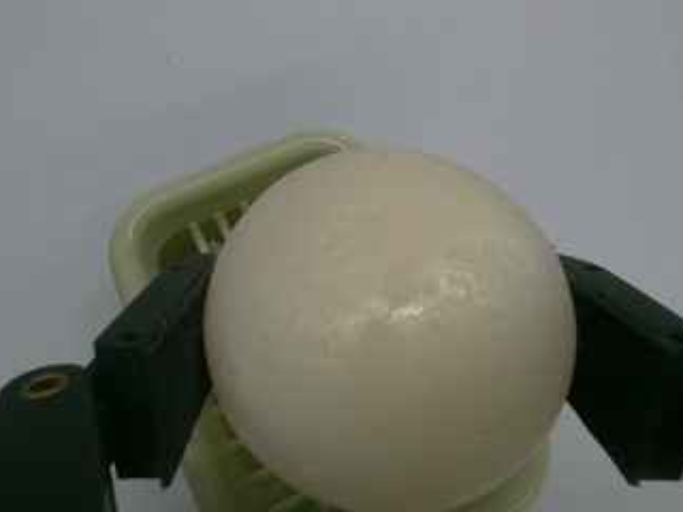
the surface at <308, 62> distance from lens	203 millimeters
distant one of the surface at <600, 48>, the surface at <652, 468>	the surface at <600, 48>
distance camera to the surface at <39, 233>	164 millimeters
depth to the surface at <506, 378>	69 millimeters
